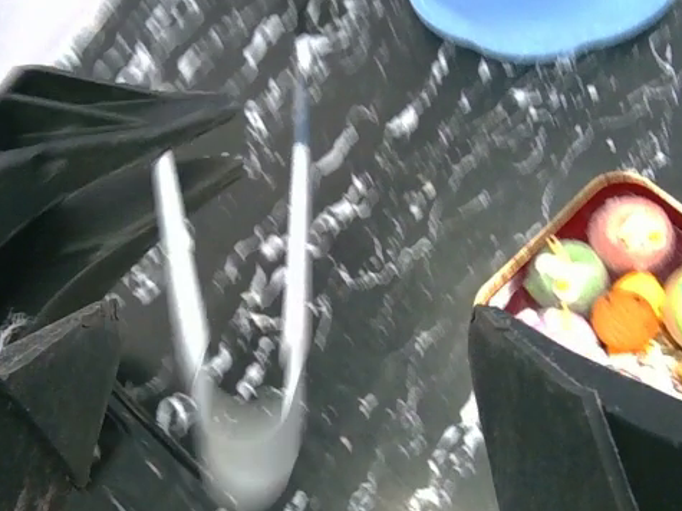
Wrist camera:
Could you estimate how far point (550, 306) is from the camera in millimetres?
Roughly 463 millimetres.
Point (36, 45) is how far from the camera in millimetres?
It's about 699 millimetres away.
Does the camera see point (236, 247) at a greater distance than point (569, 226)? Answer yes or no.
Yes.
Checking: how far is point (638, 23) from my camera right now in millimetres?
It's about 497 millimetres away.
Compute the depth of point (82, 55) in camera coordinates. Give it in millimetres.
About 675 millimetres.
